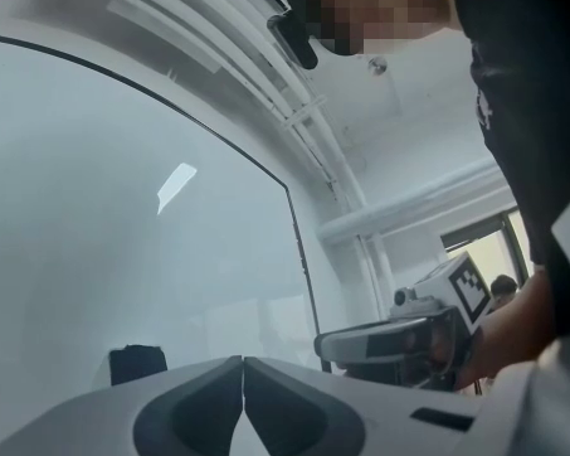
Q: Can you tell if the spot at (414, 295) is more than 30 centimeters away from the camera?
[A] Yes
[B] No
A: [B]
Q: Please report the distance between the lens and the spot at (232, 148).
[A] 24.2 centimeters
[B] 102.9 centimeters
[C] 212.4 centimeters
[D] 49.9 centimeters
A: [D]
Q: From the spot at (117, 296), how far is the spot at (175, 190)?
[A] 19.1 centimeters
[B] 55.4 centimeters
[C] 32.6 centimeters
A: [A]
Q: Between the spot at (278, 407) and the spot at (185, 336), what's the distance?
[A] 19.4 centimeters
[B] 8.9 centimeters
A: [A]
